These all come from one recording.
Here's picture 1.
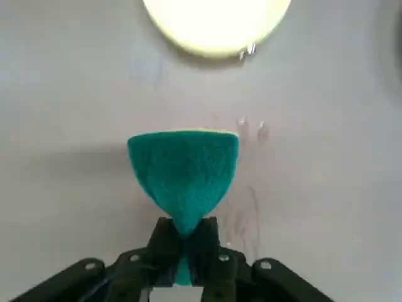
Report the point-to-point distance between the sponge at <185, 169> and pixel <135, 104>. 142 mm
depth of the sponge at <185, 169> 124 mm
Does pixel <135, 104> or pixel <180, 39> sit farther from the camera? pixel <135, 104>
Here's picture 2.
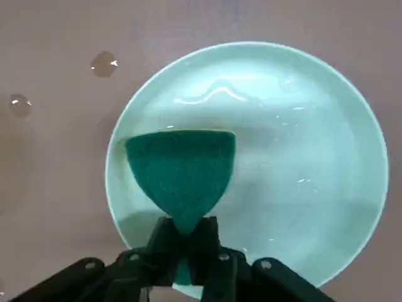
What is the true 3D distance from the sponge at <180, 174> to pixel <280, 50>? 92 mm
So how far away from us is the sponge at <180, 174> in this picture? 131 mm
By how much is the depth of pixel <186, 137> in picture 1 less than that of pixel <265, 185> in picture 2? 52 mm
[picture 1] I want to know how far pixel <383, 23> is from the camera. 234 mm
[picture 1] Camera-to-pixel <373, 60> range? 241 mm
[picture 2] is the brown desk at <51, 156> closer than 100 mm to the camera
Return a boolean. false
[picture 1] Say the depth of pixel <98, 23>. 225 mm
